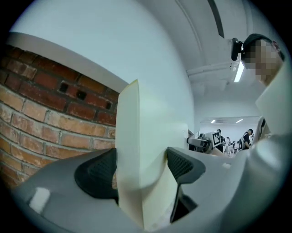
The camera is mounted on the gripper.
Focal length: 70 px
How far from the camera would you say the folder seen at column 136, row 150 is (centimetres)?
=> 6.4 centimeters
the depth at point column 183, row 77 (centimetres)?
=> 92.4 centimeters
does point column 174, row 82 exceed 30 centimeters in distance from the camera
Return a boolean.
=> true
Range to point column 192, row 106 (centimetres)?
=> 174.4 centimeters
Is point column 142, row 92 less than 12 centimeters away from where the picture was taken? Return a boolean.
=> true
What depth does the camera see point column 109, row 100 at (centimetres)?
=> 28.4 centimeters
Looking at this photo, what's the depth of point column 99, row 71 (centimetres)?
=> 15.0 centimeters
